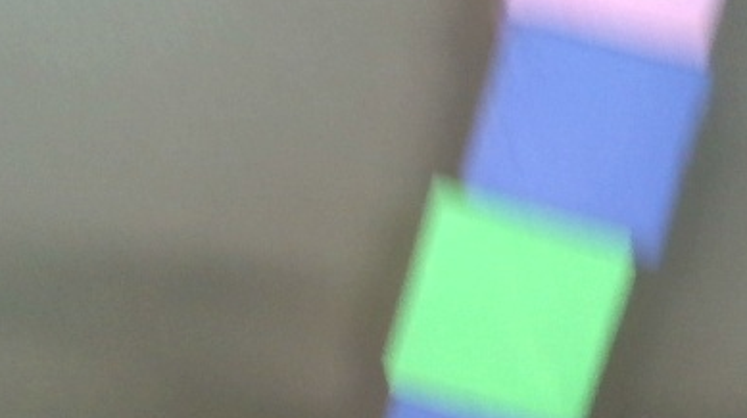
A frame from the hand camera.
1. I'd like to know the width of the green block at (513, 298). Give it in inches.
2.4 in.
